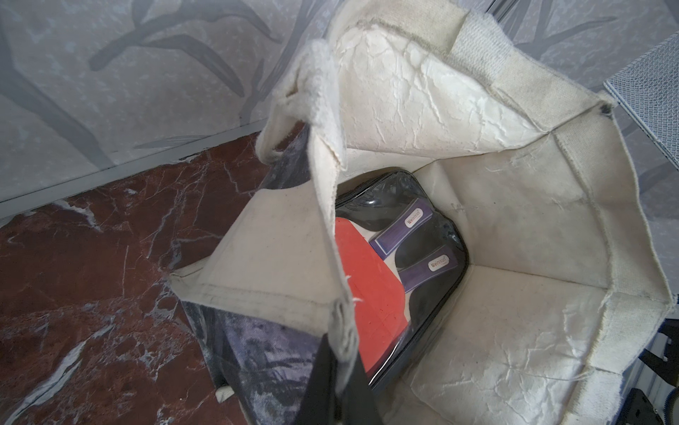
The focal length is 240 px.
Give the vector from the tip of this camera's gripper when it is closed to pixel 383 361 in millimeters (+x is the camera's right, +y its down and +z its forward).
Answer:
(47, 94, 149)

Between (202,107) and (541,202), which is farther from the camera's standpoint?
(202,107)

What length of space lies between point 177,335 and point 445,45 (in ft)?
1.27

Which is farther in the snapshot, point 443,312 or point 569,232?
point 443,312

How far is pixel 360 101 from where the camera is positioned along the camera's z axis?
193 mm

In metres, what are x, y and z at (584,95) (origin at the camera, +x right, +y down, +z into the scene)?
(0.171, -0.075, 0.164)

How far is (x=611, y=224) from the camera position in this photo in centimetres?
19.5

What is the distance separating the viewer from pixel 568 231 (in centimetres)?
22.1

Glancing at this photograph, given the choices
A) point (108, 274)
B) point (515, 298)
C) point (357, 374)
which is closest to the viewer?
point (357, 374)

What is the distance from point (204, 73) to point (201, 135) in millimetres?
105

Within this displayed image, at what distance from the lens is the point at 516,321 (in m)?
0.24

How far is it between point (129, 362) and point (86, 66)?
0.984ft

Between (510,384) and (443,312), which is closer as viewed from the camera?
(510,384)

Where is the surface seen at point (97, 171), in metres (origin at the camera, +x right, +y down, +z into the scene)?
(-0.331, -0.051, 0.327)

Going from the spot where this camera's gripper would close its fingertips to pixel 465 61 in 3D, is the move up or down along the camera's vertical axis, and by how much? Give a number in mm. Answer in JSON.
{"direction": "up", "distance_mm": 146}

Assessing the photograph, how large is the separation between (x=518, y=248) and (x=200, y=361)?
39.3 centimetres

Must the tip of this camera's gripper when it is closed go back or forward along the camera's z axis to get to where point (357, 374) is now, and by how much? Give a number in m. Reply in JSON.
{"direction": "back", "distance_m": 0.023}

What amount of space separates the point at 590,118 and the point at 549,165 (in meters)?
0.04

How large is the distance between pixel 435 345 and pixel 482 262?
0.391 ft

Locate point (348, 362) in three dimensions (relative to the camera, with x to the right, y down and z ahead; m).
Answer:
(0.003, 0.044, 0.075)

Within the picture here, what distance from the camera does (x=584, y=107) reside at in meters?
0.17

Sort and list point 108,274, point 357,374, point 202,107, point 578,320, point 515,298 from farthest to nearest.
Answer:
1. point 202,107
2. point 108,274
3. point 515,298
4. point 578,320
5. point 357,374

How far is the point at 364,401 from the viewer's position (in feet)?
0.20

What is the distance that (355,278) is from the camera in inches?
10.33

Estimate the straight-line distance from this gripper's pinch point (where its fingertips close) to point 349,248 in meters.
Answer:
0.18

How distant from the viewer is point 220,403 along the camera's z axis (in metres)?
0.28

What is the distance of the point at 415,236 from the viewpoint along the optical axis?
1.014ft
